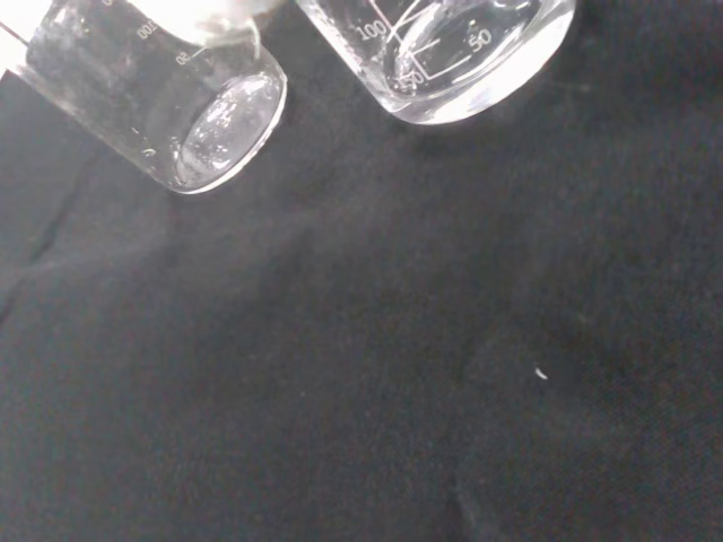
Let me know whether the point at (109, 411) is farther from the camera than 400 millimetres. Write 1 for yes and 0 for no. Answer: 0
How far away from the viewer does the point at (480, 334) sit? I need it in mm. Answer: 148 millimetres
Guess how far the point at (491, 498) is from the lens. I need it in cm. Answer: 12.8 centimetres
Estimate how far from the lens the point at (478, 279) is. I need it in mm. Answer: 156 millimetres
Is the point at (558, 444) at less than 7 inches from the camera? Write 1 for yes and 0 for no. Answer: 1
